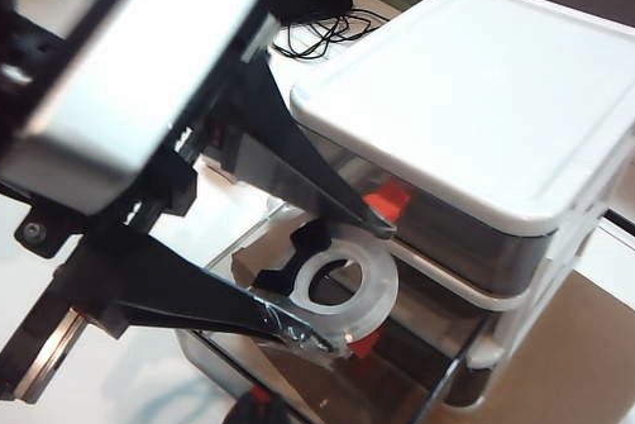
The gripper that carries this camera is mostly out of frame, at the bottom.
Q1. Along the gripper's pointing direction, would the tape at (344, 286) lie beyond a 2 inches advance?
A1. Yes

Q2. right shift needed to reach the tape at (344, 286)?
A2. Yes

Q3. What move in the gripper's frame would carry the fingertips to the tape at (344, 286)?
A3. Right 0.7 inches; down 2.7 inches; forward 4.4 inches

